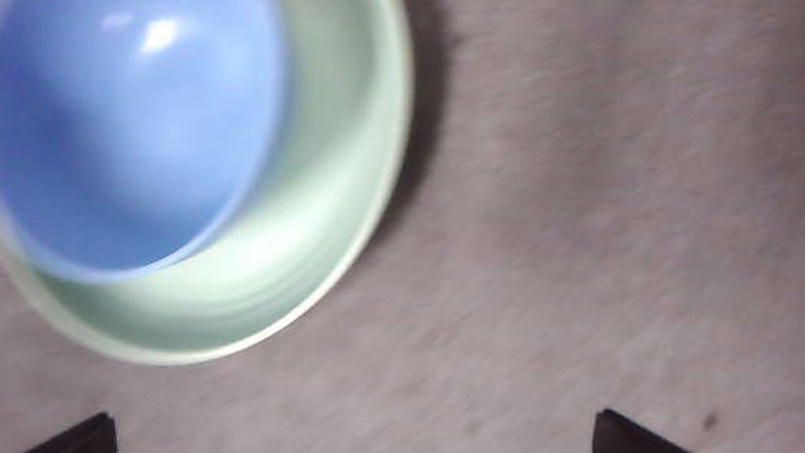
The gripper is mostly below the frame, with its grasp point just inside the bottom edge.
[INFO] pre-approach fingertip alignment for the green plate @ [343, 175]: Left 0.5 centimetres; up 1.5 centimetres
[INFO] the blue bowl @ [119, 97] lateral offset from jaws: Left 10.8 centimetres
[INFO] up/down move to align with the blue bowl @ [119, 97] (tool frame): Up 4.0 centimetres
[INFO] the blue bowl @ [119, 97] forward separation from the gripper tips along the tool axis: 20.3 centimetres
